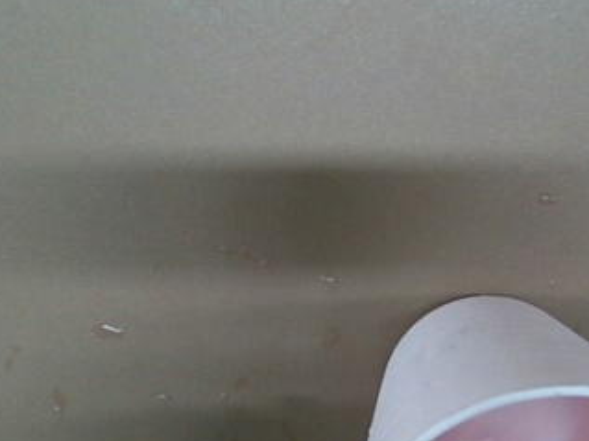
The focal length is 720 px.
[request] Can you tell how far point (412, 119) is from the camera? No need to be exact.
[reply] Roughly 186 mm.
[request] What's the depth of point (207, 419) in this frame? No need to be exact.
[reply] Roughly 210 mm.
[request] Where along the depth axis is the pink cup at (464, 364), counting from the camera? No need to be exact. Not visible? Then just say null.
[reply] Roughly 145 mm.
